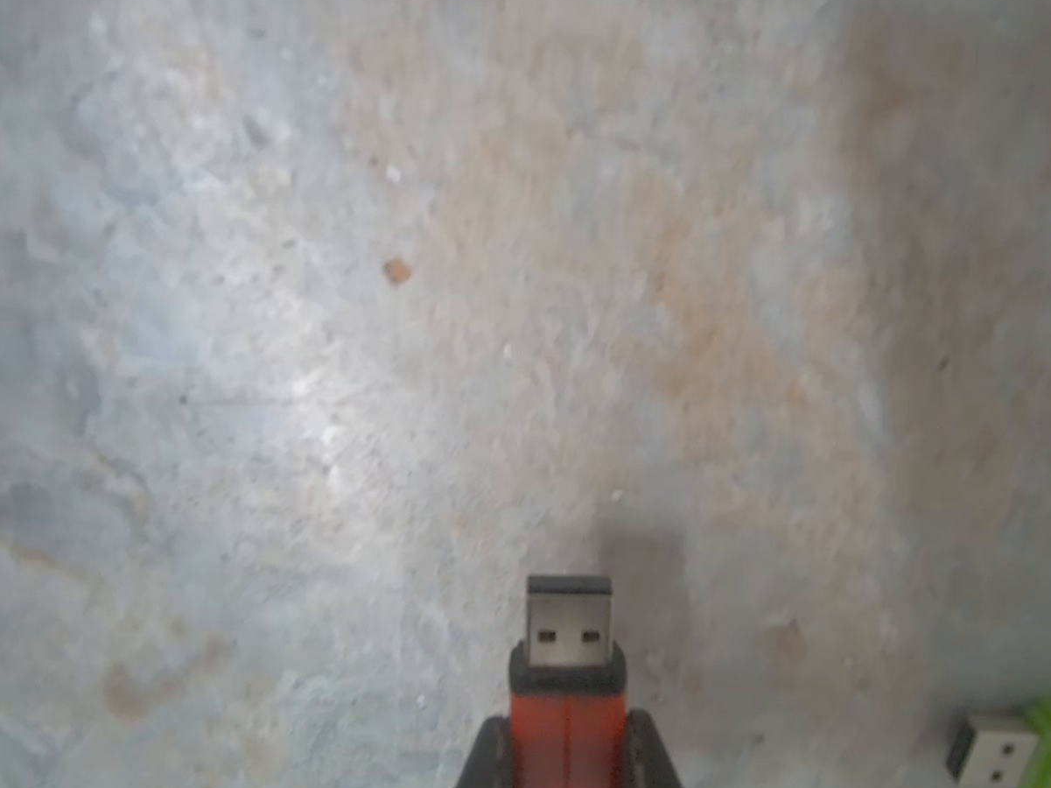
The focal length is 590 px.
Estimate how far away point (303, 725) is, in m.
0.116
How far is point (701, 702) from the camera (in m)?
0.113
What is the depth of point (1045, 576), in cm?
10.2
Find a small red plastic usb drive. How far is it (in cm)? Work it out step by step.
Position in the image: (566, 658)
Edge pixels: (511, 722), (625, 722)
Size in pixels = 625 - 511 = 114 px
Actual size: about 1.6 cm
Depth = focal length * actual size / size in pixels = 590 * 1.6 / 114 = 8.3 cm
